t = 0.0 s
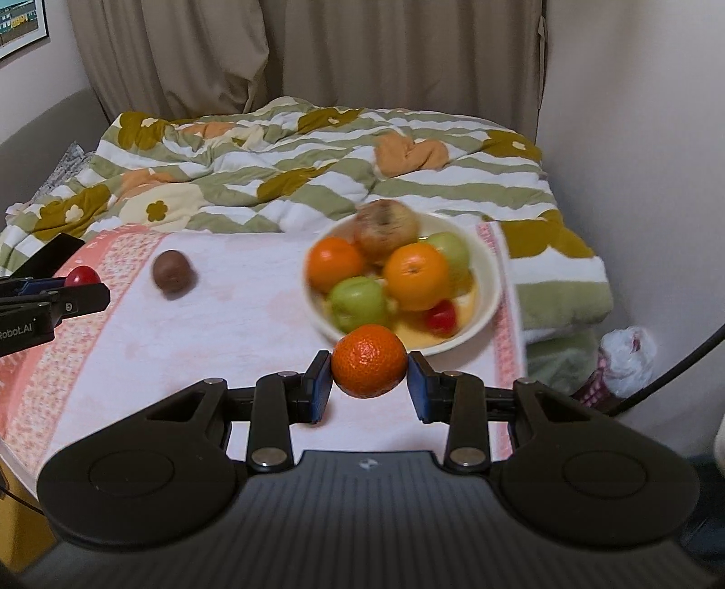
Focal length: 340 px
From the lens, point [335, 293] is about 29.3cm away.
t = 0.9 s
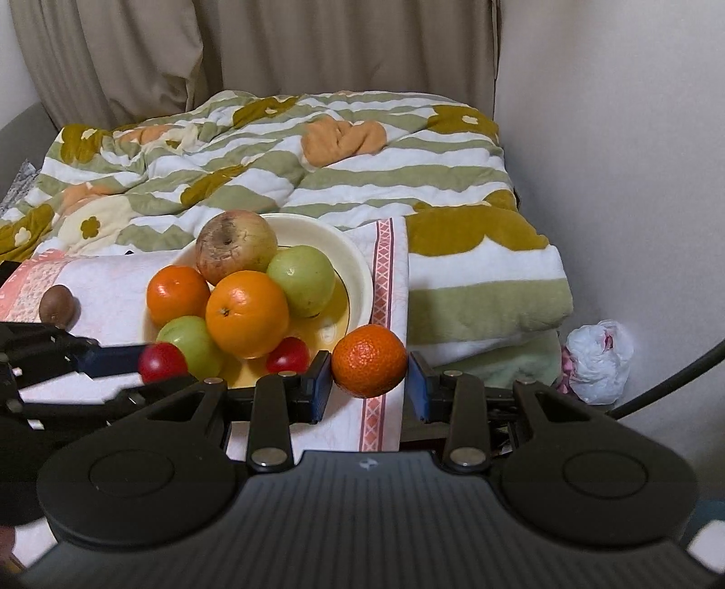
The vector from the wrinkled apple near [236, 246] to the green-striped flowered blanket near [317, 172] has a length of 56.1cm.
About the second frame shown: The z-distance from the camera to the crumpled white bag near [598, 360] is 49.0cm.
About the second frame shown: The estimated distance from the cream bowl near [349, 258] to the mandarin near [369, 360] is 16.1cm.
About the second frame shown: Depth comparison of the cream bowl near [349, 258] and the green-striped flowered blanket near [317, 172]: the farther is the green-striped flowered blanket.
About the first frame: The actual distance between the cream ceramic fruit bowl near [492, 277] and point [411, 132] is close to 87.9cm.
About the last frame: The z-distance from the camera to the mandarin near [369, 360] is 12.7cm.
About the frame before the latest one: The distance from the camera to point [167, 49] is 102.3cm.
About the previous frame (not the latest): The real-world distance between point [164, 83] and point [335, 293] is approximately 153.0cm.
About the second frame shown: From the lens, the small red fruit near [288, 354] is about 22.2cm away.
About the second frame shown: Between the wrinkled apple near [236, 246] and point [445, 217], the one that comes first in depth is the wrinkled apple near [236, 246].
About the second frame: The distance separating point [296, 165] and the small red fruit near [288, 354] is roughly 61.5cm.
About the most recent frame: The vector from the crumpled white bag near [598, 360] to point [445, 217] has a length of 38.2cm.
